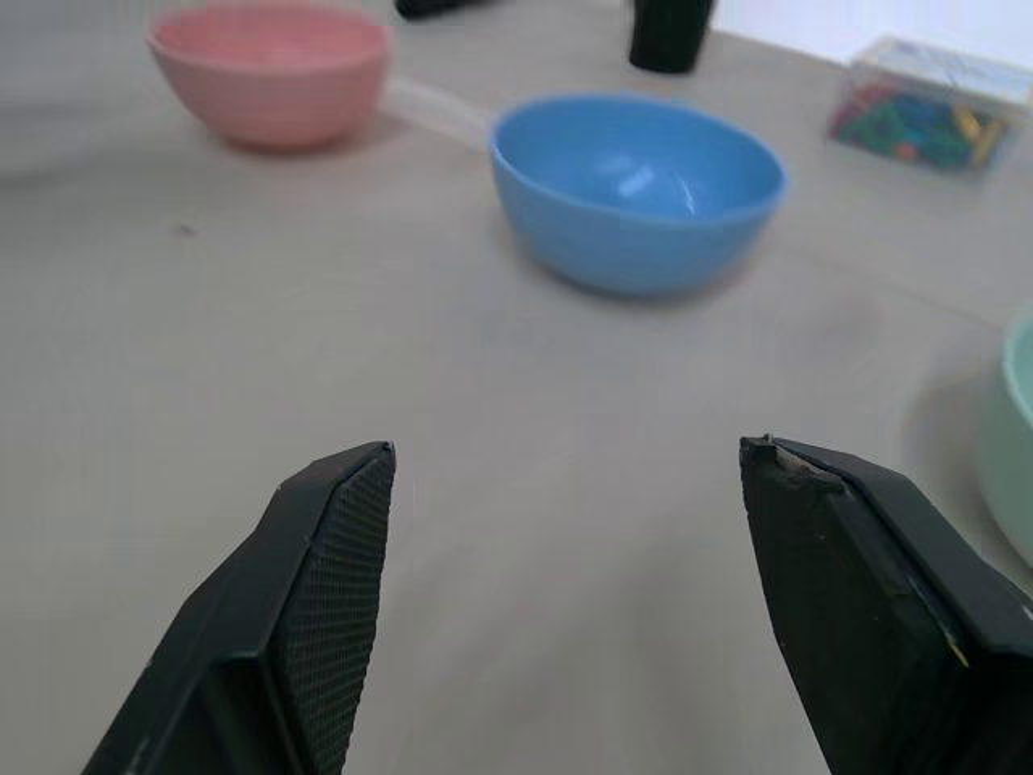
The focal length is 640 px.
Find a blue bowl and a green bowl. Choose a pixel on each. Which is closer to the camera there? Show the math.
Blue bowl: pixel (636, 189), depth ≈ 33.8 cm
Green bowl: pixel (1017, 425), depth ≈ 18.0 cm
Depths: 18.0 < 33.8
Closer to the camera: green bowl
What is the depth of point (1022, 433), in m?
0.178
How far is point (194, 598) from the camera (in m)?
0.063
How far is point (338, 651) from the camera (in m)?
0.071
